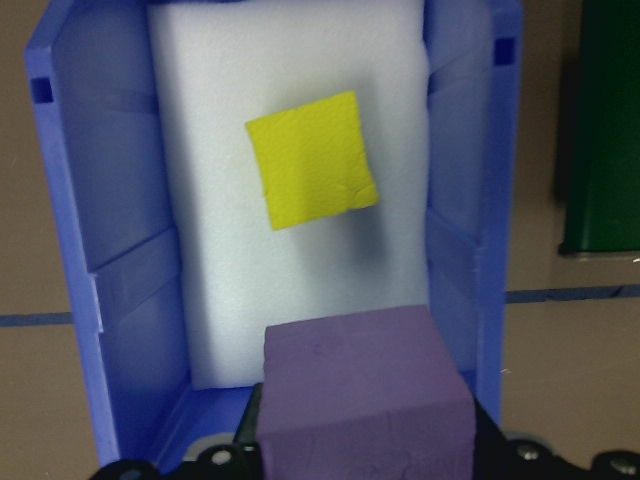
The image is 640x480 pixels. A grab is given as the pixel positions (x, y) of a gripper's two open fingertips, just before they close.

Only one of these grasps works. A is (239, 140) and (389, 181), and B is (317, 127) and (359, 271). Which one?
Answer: A

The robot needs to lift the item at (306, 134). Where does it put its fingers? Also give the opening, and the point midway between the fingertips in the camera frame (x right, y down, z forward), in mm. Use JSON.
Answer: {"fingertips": [[249, 177], [380, 142]], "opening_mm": 79, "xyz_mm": [-6, -46, 268]}

